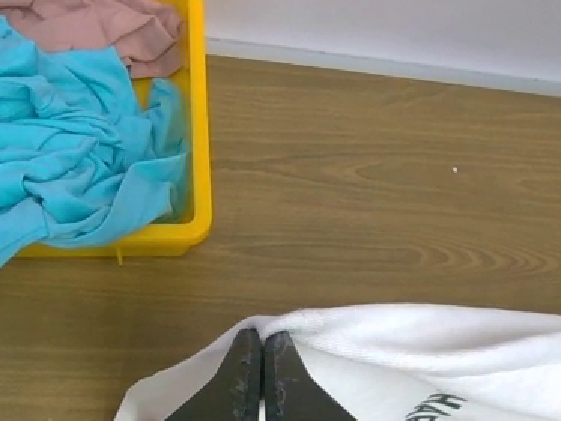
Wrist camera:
Operator: Estimate the distance from the camera to pixel (367, 2). [millimeters] Format: JSON
Robot: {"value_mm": 535}
Operator: Need depth of the yellow tray seen at (194, 92) from the camera. [millimeters] Format: JSON
Robot: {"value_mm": 447}
Operator: Give an estimate of the distance between pixel (442, 133) and the yellow tray seen at (194, 92). [millimeters] Format: JSON
Robot: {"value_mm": 236}
Operator: does the camera sit more than 880 mm from pixel (501, 89)
Format: JSON
Robot: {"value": false}
Operator: Between pixel (480, 265) and pixel (394, 278), what's the distance in millimeters? Format: JSON
Robot: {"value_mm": 78}
Operator: What is the distance between the camera and pixel (480, 265) in millimeters? Format: JSON
Robot: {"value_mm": 488}
Operator: From the camera's point of view, which is nearer: pixel (181, 242) or pixel (447, 6)? Format: JSON
Robot: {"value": "pixel (181, 242)"}
Operator: What's the depth of pixel (394, 278) in this frame in millimeters? Format: JSON
Robot: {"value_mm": 469}
